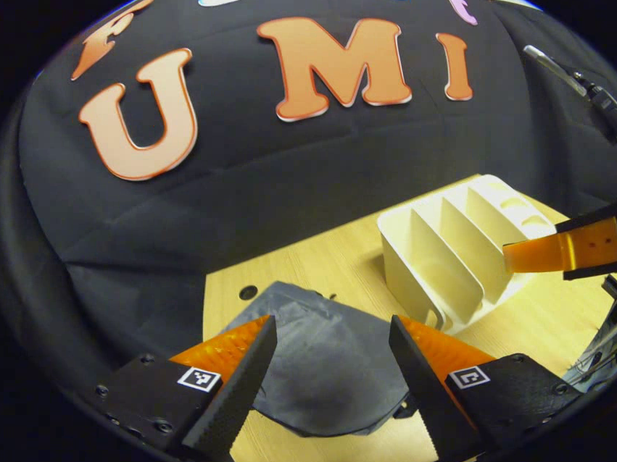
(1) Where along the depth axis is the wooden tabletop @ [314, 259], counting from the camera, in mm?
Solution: 666 mm.
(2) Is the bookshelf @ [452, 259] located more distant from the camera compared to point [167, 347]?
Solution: No.
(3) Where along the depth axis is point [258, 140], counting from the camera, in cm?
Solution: 47.5 cm.
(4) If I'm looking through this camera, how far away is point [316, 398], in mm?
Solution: 286 mm.
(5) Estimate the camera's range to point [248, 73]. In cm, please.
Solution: 36.3 cm.
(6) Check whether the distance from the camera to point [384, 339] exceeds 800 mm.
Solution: No.
